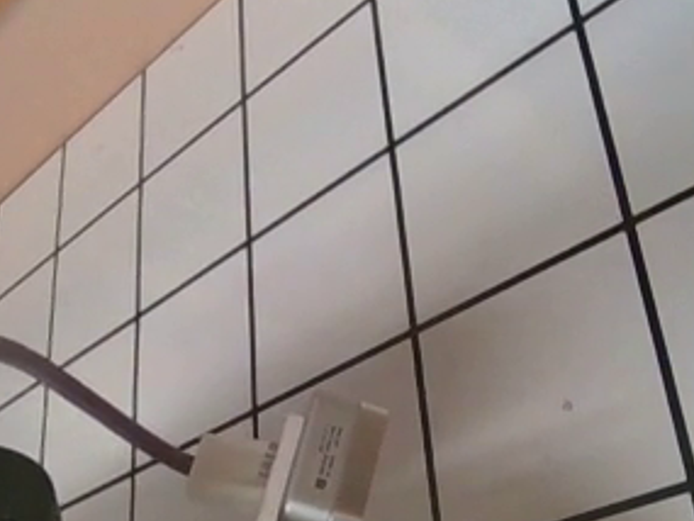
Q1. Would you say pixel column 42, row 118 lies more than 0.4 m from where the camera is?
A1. Yes.

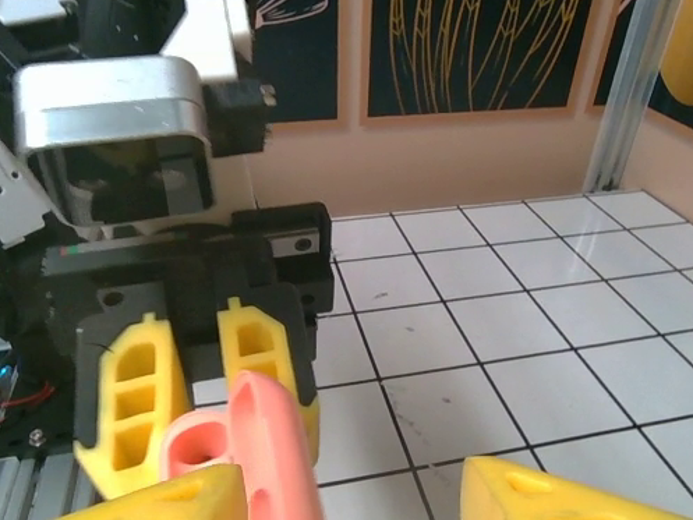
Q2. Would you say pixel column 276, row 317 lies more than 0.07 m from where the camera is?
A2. Yes.

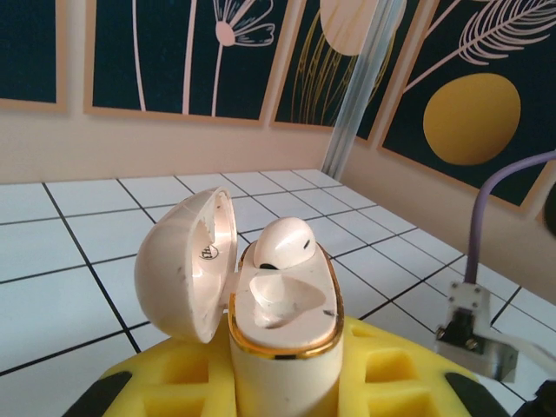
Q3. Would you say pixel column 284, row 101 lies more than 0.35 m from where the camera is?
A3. Yes.

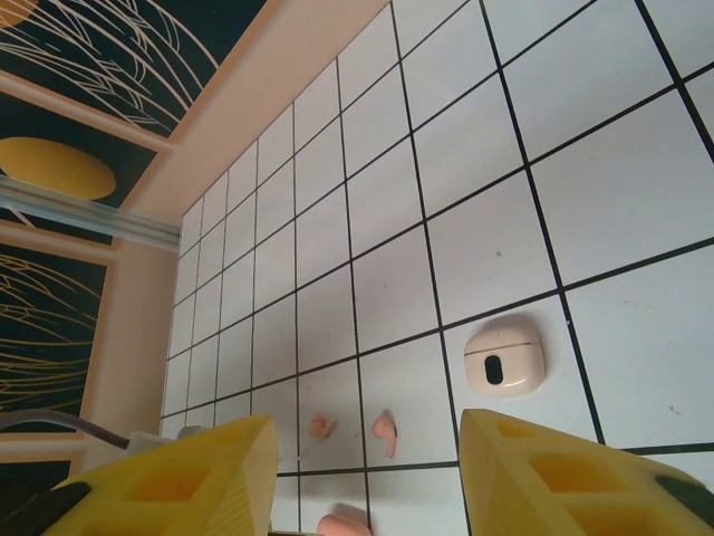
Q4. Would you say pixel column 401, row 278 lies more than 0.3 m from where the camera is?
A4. Yes.

